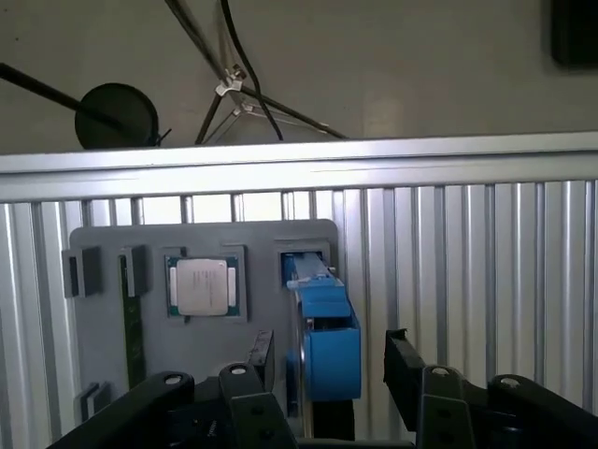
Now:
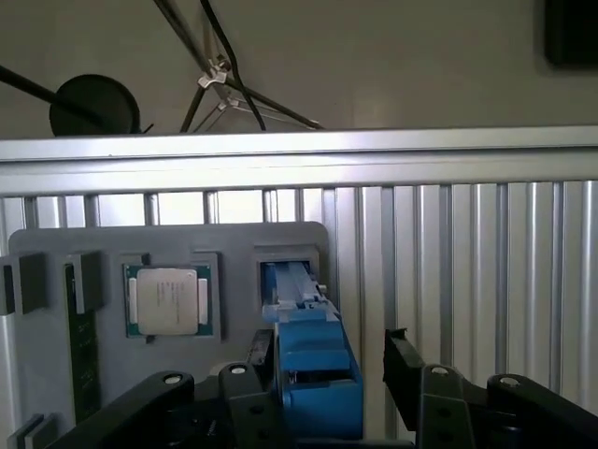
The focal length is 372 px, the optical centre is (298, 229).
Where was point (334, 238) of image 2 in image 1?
[343, 233]
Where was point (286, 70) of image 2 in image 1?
[297, 75]
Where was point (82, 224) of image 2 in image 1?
[129, 223]
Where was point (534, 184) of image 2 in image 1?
[519, 185]
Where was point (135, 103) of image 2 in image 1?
[154, 109]
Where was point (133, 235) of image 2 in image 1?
[172, 231]
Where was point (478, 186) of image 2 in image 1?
[469, 187]
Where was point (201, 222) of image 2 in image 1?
[229, 220]
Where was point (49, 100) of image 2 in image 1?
[74, 108]
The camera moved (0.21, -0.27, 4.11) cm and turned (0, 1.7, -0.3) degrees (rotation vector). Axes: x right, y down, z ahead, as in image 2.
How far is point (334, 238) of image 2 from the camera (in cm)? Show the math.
In image 1: (343, 233)
Lens distortion: small
Corrected for the turn = (343, 233) rotated by (0, -1.7, 0.3) degrees = (332, 233)
Disparity in y = 233 - 238 = -5 px, too small to triangulate
Depth by eye ≈ 25.2 cm
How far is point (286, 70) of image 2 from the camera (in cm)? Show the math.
In image 1: (297, 75)
Lens distortion: small
Corrected for the turn = (297, 75) rotated by (0, -1.7, 0.3) degrees = (287, 75)
Disparity in y = 75 - 70 = 5 px, too small to triangulate
Depth by eye ≈ 104.6 cm
